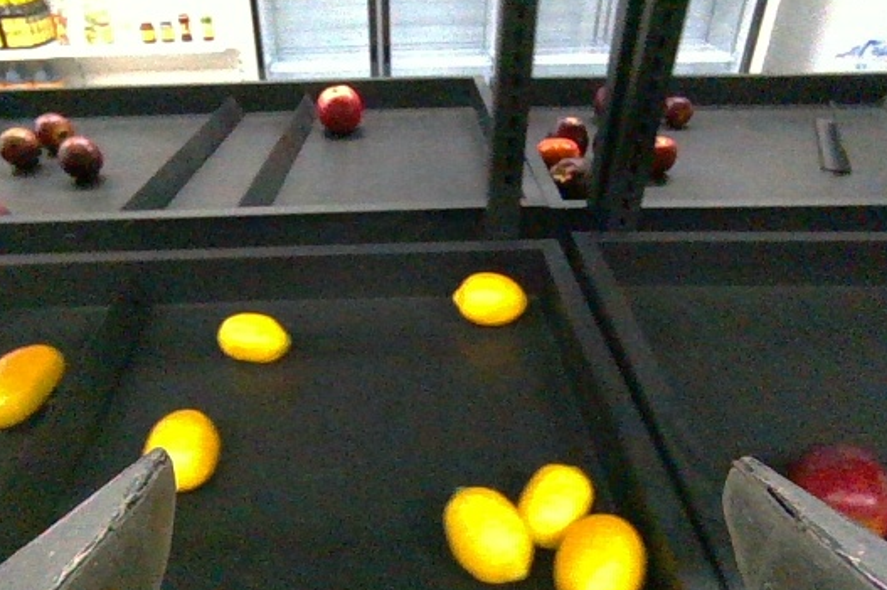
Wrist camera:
Please, the length of the lemon at (488, 298)? Reply in plain English.
Answer:
About 97 millimetres, I think.
the lemon at (488, 298) how wide
Reply in plain English.
Answer:
Close to 69 millimetres.
Distance of the lemon at (488, 298) from the lens? Reply in plain English.
Answer:
The lemon at (488, 298) sits about 866 millimetres away.
